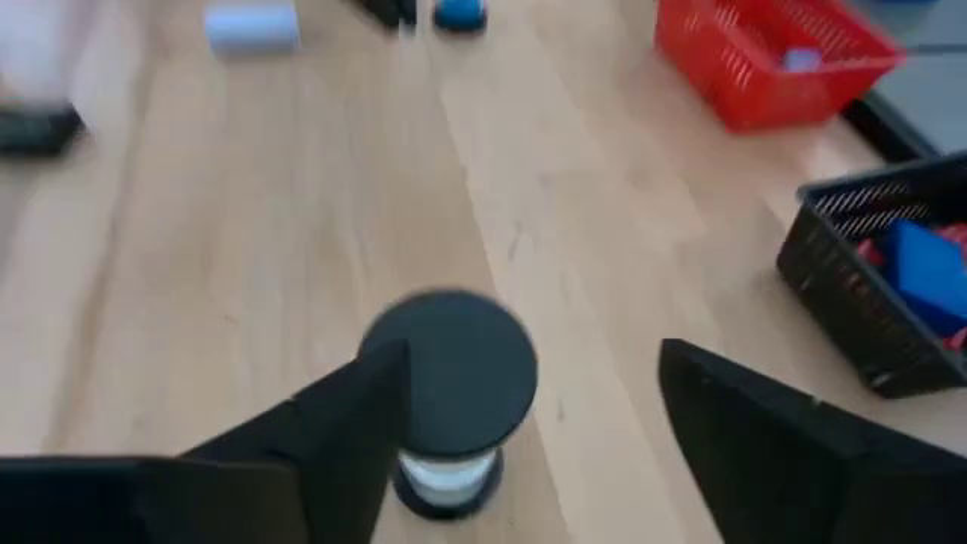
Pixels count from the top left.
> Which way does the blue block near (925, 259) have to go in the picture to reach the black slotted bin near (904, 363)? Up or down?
down
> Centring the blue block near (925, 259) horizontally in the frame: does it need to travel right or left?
left
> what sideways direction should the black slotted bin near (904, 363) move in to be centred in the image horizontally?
left
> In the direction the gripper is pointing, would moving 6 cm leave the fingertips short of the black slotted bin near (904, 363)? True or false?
true
